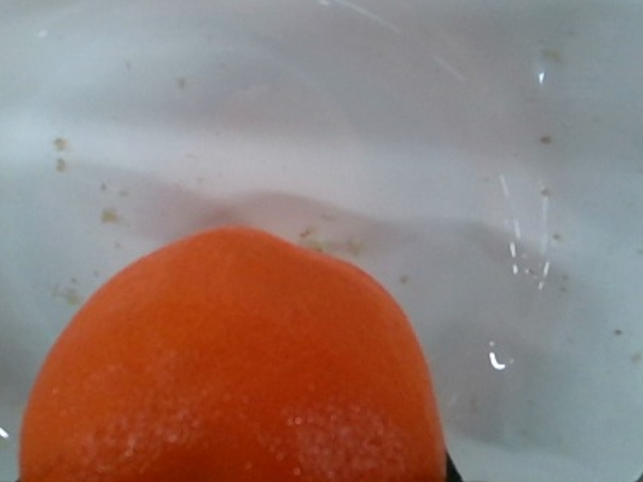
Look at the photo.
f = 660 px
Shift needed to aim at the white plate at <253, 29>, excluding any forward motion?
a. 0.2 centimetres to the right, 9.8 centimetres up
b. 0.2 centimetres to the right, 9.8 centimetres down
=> a
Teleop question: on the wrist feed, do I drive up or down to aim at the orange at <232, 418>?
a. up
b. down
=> a
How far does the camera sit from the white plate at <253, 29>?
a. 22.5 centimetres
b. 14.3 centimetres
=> b
